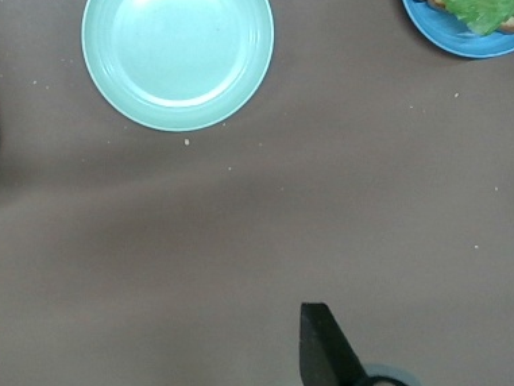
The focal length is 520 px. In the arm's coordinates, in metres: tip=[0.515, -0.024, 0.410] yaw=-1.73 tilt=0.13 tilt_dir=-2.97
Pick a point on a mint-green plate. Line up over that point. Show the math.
Mint-green plate: pixel (178, 31)
Going straight down, the gripper lands at: (155, 93)
Gap right in the picture ≈ 0.026 m
Gap up in the picture ≈ 0.066 m
Picture right, in the arm's axes = (cos(yaw), sin(yaw)) = (cos(-1.73), sin(-1.73)) = (-0.159, -0.987)
Picture up, in the arm's axes = (-sin(yaw), cos(yaw)) = (0.987, -0.159)
Move = gap right · picture right + gap up · picture up = 0.026 · (-0.159, -0.987) + 0.066 · (0.987, -0.159) = (0.061, -0.036) m
New position = tip + move = (0.515, -0.024) + (0.061, -0.036) = (0.576, -0.060) m
Length of the move = √(0.061² + (-0.036)²) = 0.071 m
Lined up before moving (within 0.02 m)? 0.071 ≥ 0.02, so no
